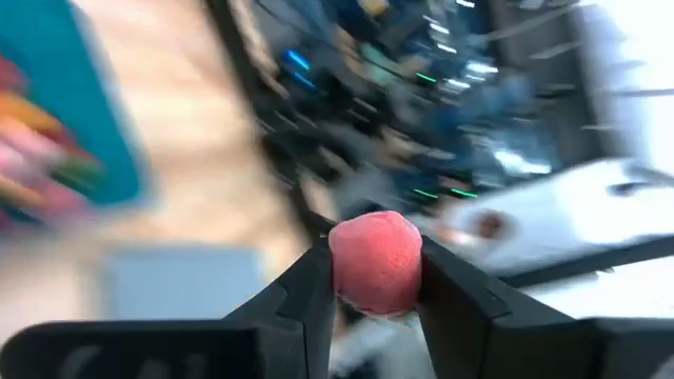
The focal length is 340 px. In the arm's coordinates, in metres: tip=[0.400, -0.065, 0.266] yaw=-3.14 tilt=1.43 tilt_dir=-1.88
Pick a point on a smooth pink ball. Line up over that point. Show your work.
Smooth pink ball: pixel (375, 240)
Going straight down, the gripper lands: left of the image
Offset right in the image ~ -0.015 m (measured parallel to the ground, though from here the point appears right of the landing spot)
Offset up in the image ~ -0.009 m
Image right, in the arm's axes = (cos(yaw), sin(yaw)) = (cos(-3.14), sin(-3.14)) = (-1.000, -0.002)
Image up, in the arm's axes = (-sin(yaw), cos(yaw)) = (0.002, -1.000)
Move = offset right * image right + offset up * image up = -0.015 * (-1.000, -0.002) + (-0.009) * (0.002, -1.000) = (0.015, 0.009) m
New position = tip + move = (0.400, -0.065) + (0.015, 0.009) = (0.415, -0.056) m
Distance to move = sqrt(0.015**2 + 0.009**2) = 0.017 m
Lined up before the move (within 0.02 m)? 0.017 < 0.02, so yes
